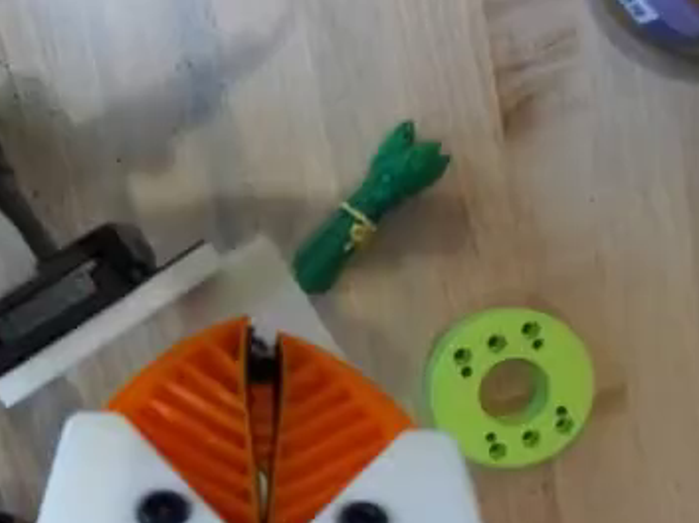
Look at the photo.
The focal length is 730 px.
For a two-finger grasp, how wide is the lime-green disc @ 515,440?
The real width of the lime-green disc @ 515,440 is roughly 8.8 cm.

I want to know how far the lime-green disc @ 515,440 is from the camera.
In camera coordinates, the lime-green disc @ 515,440 has a depth of 39.7 cm.

